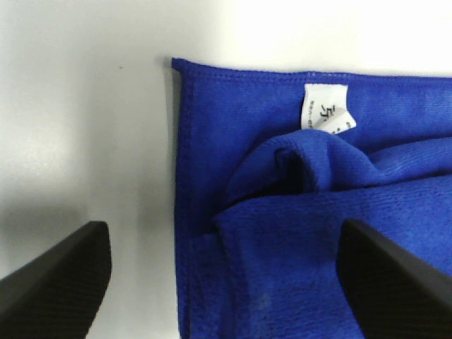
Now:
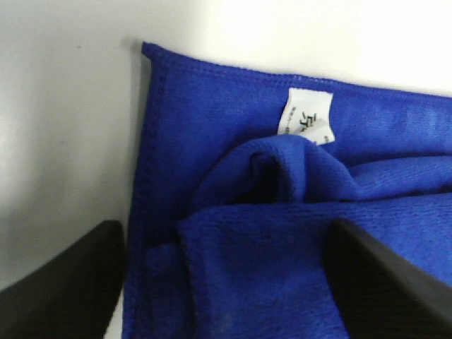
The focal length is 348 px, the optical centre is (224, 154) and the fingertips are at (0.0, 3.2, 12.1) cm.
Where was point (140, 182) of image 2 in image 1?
[180, 177]
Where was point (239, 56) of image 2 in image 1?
[255, 60]
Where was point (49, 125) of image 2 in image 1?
[100, 135]
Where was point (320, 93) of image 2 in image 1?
[336, 86]
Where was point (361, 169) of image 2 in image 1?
[382, 154]
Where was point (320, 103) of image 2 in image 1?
[337, 95]
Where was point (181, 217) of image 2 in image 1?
[218, 207]
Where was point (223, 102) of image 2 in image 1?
[245, 102]
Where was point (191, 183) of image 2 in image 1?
[223, 175]
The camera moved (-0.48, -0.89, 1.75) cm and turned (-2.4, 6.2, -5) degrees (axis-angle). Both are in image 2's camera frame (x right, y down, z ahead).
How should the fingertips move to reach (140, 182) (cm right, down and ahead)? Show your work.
Same point in image 1: (180, 177)
Lens distortion: small
With the camera's turn undone = (180, 177) rotated by (2.4, -6.2, 5) degrees = (140, 157)
Shift in y = 157 - 182 = -25 px
Pixels from centre = 157 - 154 = 3 px
Depth = (focal length * move down - pixels from centre * move ahead) / shift = (348 * (-0.89) - 3 * 1.75) / (-25) = (-309.72 - 5.25) / (-25) = -314.97 / (-25) = 12.6 cm
Right of the camera = (x - centre x) * depth / focal length = (140 - 224) * 12.6 / 348 = -3.0 cm
Down from the camera = (y - centre y) * depth / focal length = (182 - 154) * 12.6 / 348 = 1.0 cm
From the fingertips = (right, down, depth) - fingertips = (-3.0, 1.0, 12.6) - (0.0, 3.2, 12.1) = (-3.0, -2.2, 0.5) cm
Between the fingers? maybe
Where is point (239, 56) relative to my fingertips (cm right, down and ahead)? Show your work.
Same point in image 1: (255, 60)
Lens distortion: small
With the camera's turn undone = (255, 60) rotated by (2.4, -6.2, 5) degrees = (226, 46)
Shift in x = 226 - 239 = -13 px
Pixels from centre = 226 - 224 = 2 px
Depth = (focal length * move right - pixels from centre * move ahead) / shift = (348 * (-0.48) - 2 * 1.75) / (-13) = (-167.04 - 3.5) / (-13) = -170.54 / (-13) = 13.1 cm
Right of the camera = (x - centre x) * depth / focal length = (239 - 224) * 13.1 / 348 = 0.6 cm
Down from the camera = (y - centre y) * depth / focal length = (56 - 154) * 13.1 / 348 = -3.7 cm
From the fingertips = (right, down, depth) - fingertips = (0.6, -3.7, 13.1) - (0.0, 3.2, 12.1) = (0.6, -6.9, 1.0) cm
Between the fingers? no
